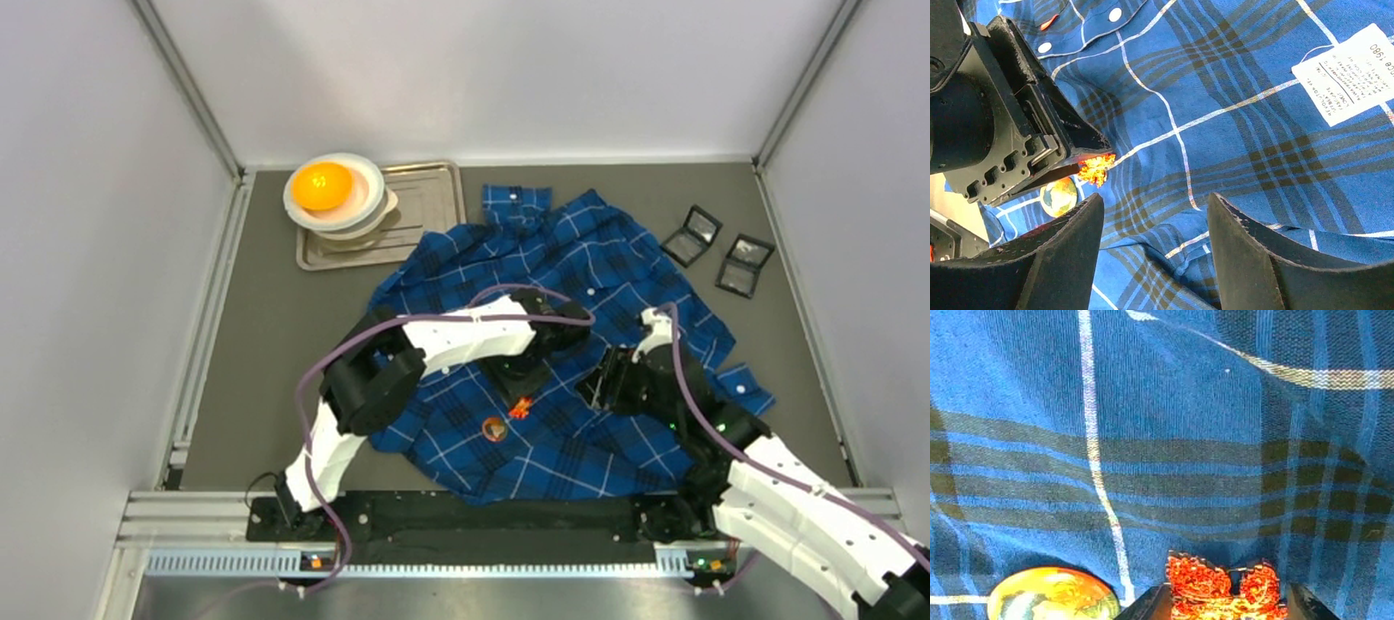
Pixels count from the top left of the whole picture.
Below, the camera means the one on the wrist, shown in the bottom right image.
Operator: Does the round yellow-green badge at x=1053, y=607 appear on the right-hand side relative to the gripper? Answer yes or no.
Robot: No
Operator: From the wrist camera view, how far is the brooch at x=1221, y=595 from the fingertips? Report lengths in cm. Leave out the unit.
Robot: 0.3
